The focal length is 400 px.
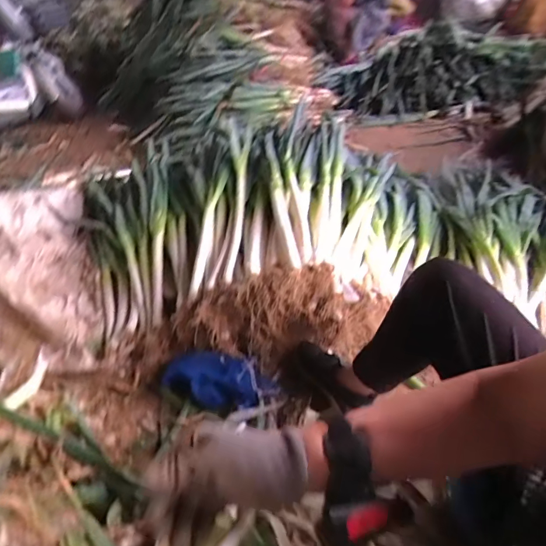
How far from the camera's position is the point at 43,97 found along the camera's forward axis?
227.7 centimetres

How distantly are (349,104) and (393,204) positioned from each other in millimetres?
1192

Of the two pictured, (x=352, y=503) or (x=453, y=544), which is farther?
(x=453, y=544)

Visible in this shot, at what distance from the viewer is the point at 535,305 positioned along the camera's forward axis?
3.491 ft

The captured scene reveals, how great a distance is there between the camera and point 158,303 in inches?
44.05

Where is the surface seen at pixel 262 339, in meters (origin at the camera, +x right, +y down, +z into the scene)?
(-0.026, 0.159, 0.956)

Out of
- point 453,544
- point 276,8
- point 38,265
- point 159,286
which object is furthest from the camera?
point 276,8

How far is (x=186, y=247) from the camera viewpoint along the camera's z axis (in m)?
1.172

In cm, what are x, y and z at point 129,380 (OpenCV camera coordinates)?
(-35.8, 26.8, 100.4)

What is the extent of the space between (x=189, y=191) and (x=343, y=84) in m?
1.452

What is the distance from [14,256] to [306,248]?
89.8 centimetres

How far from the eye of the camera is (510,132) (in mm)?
1679

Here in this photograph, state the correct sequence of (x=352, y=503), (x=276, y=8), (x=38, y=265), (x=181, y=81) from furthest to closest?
(x=276, y=8)
(x=181, y=81)
(x=38, y=265)
(x=352, y=503)

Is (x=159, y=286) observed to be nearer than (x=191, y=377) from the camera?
No

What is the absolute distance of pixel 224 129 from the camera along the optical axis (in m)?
1.440

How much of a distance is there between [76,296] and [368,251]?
0.922 m

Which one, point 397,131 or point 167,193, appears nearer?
point 167,193

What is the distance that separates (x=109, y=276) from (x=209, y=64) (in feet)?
4.432

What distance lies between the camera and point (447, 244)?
1.260 meters

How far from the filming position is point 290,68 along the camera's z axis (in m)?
2.203

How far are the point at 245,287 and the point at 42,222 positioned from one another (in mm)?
872

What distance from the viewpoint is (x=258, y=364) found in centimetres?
98.4

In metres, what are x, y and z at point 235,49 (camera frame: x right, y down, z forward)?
(-0.197, -1.174, 2.107)
